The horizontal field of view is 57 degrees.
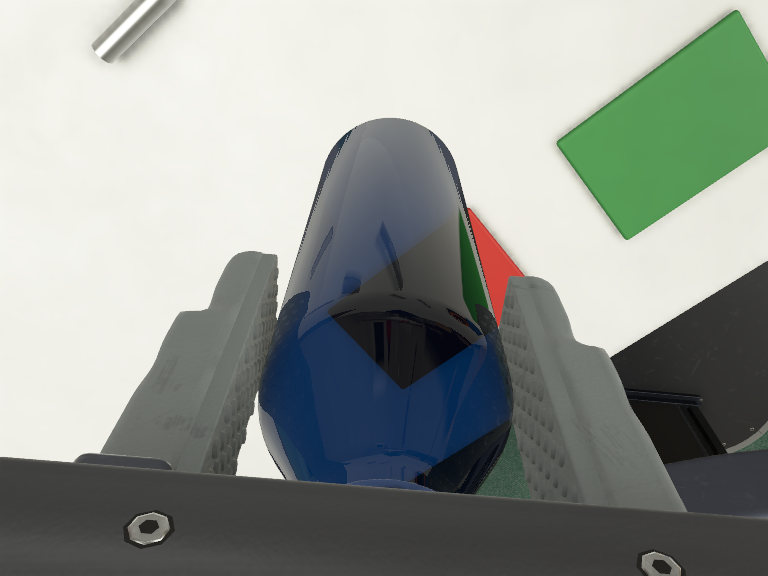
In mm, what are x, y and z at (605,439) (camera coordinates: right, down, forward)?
(34, 23, 108)

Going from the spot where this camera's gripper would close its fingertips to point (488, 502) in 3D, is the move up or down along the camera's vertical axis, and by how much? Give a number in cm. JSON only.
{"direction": "down", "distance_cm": 2.0}

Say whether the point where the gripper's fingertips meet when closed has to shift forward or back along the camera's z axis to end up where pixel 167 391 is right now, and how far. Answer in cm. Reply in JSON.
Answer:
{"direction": "back", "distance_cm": 5.6}

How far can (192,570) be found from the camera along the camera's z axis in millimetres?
65

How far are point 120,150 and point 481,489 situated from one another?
4.331 feet

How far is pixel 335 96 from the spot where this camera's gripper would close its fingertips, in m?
0.318

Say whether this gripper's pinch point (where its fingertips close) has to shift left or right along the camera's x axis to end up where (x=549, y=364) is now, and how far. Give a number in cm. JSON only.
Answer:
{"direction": "right", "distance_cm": 2.8}

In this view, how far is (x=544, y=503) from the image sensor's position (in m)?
0.077

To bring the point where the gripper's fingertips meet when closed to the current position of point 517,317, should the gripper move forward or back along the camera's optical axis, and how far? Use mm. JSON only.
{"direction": "back", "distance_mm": 19}

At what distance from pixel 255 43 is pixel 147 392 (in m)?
0.375

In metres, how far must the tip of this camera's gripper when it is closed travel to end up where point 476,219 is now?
0.331

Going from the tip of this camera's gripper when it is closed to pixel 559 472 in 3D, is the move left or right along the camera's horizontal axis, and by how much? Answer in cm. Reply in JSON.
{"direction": "right", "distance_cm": 2.6}

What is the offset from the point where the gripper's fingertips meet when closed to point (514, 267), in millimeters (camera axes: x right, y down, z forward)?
(91, -18, 337)

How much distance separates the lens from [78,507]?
7.0 centimetres

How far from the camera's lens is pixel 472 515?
74 mm

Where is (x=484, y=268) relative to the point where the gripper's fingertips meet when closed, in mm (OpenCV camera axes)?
(70, -17, 338)

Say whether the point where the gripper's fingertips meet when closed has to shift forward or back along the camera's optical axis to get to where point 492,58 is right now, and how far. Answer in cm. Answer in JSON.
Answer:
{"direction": "forward", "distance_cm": 27.8}

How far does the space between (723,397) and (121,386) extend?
1.012 m

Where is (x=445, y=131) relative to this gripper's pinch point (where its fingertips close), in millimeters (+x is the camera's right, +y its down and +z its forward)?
(39, -106, 299)

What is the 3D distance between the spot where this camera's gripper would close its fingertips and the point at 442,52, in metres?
0.317
